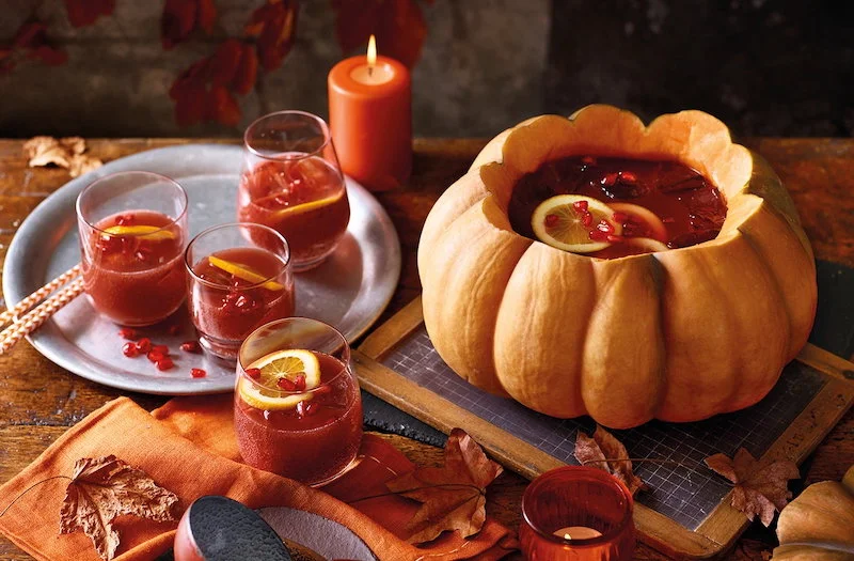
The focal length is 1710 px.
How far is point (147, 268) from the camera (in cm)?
127.4
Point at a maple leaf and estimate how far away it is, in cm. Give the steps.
Location: (448, 491)
Opposite edges: (410, 542), (481, 449)
Size in pixels = √((481 − 410)² + (542 − 449)²) = 117 px
Real size ≈ 7.9 cm
Depth = focal length × real size ÷ size in pixels = 1710 × 7.9 ÷ 117 = 115.5 cm
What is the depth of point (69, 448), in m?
1.182
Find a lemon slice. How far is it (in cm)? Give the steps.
Location: (571, 223)
Opposite edges: (531, 220), (621, 227)
Size in pixels = √((621 − 531)² + (227 − 220)²) = 90 px
Real size ≈ 6.3 cm
Depth = focal length × real size ÷ size in pixels = 1710 × 6.3 ÷ 90 = 119.7 cm
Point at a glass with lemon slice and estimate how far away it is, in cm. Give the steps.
Location: (298, 401)
Opposite edges: (285, 320), (309, 484)
Size in pixels = √((309 − 285)² + (484 − 320)²) = 166 px
Real size ≈ 11.1 cm
Depth = focal length × real size ÷ size in pixels = 1710 × 11.1 ÷ 166 = 114.3 cm
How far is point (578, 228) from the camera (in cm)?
117.3
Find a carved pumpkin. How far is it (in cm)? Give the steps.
Location: (627, 300)
Opposite edges: (418, 268), (816, 294)
Size in pixels = √((816 − 418)² + (294 − 268)²) = 399 px
Real size ≈ 26.6 cm
Depth = focal length × real size ÷ size in pixels = 1710 × 26.6 ÷ 399 = 114.0 cm
